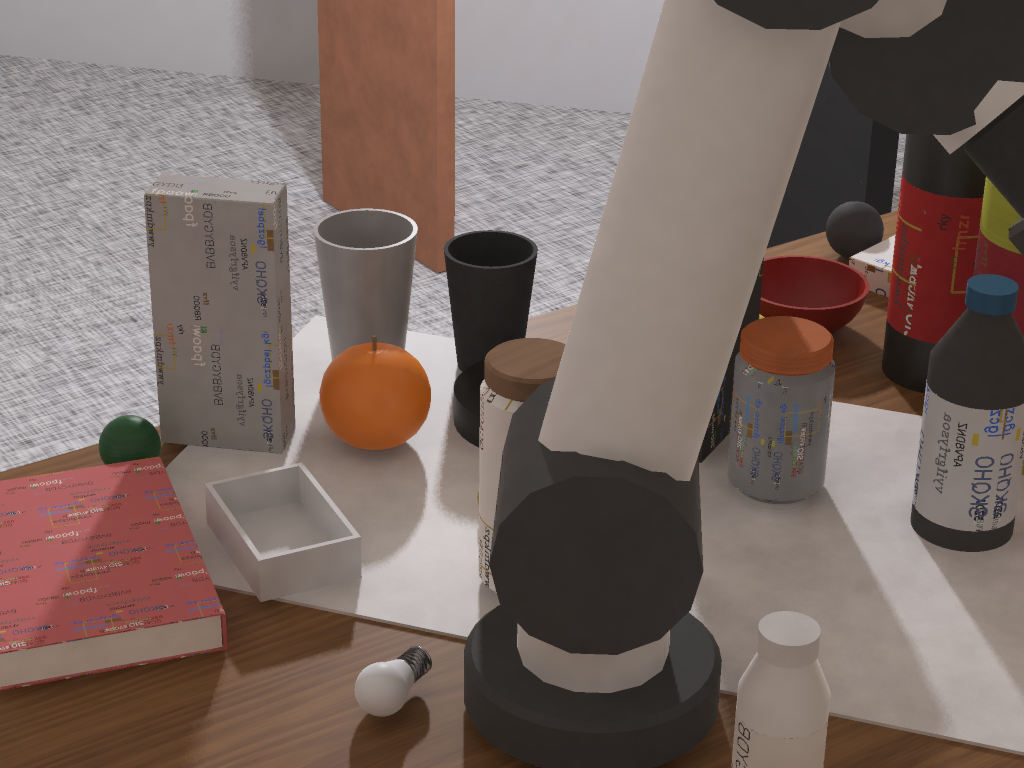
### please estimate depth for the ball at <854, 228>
about 1.69 meters

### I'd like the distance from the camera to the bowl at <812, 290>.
about 1.63 meters

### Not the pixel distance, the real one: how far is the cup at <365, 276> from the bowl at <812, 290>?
about 0.37 meters

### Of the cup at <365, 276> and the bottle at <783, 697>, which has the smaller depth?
the bottle

